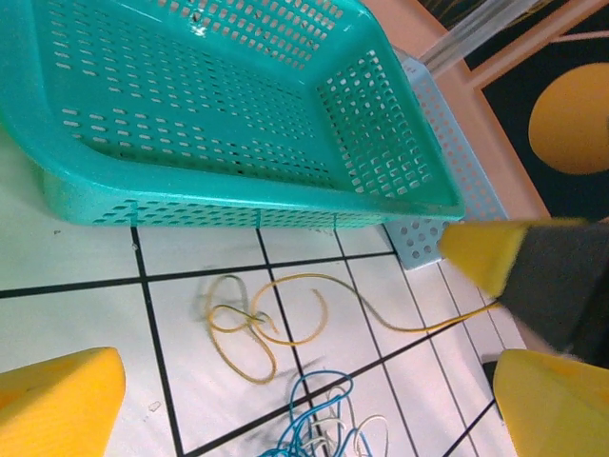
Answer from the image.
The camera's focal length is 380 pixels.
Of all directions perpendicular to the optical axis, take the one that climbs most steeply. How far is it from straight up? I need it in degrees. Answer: 38
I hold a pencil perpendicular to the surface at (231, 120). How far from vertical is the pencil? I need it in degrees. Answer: 1
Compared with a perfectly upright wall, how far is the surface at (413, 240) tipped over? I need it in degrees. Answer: 3
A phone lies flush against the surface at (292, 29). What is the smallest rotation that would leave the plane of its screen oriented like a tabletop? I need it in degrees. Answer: 80
